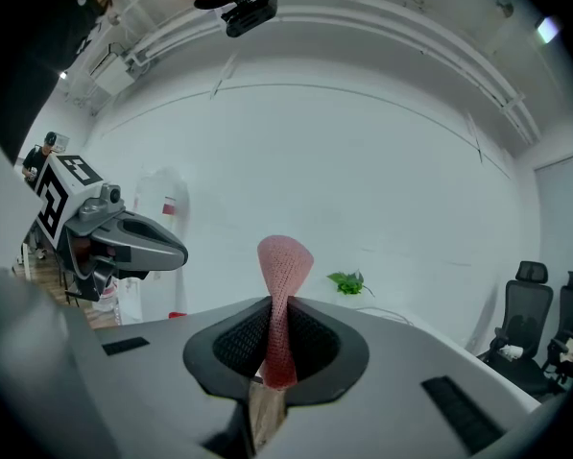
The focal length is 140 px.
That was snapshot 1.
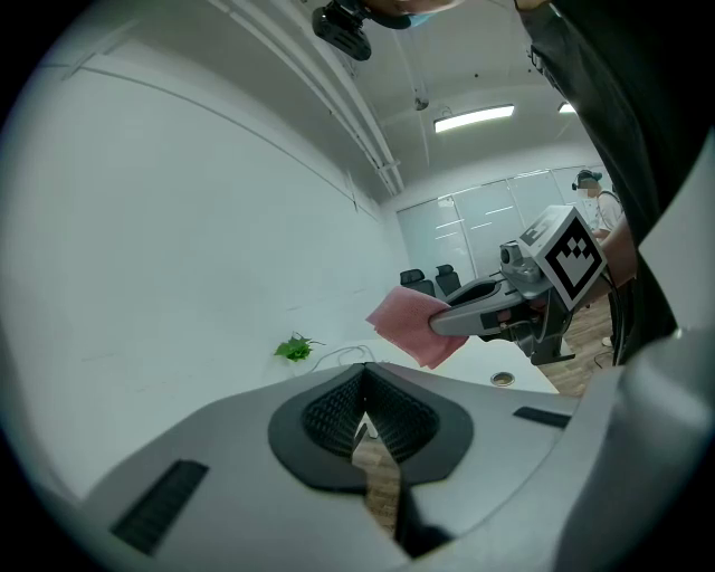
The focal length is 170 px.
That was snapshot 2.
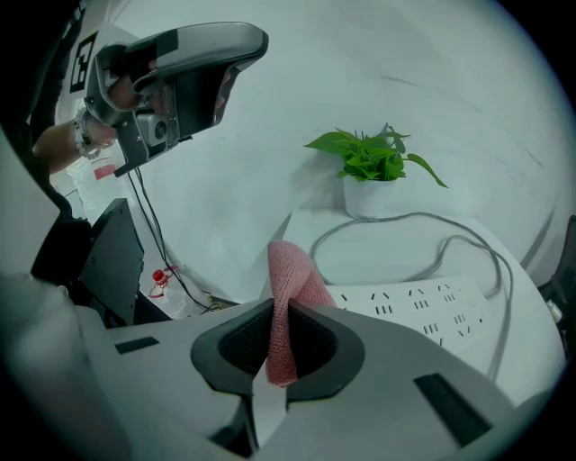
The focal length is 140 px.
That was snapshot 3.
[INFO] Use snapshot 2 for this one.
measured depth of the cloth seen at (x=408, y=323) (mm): 196
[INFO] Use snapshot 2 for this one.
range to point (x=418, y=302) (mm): 190
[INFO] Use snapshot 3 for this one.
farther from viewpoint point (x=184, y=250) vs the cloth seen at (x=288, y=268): point (x=184, y=250)
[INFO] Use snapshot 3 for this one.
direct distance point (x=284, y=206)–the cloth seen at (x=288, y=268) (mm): 286
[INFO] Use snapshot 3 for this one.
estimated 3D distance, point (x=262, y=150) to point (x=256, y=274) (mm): 479
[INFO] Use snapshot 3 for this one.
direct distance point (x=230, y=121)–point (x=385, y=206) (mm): 449
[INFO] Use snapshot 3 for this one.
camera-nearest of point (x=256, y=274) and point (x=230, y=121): point (x=230, y=121)
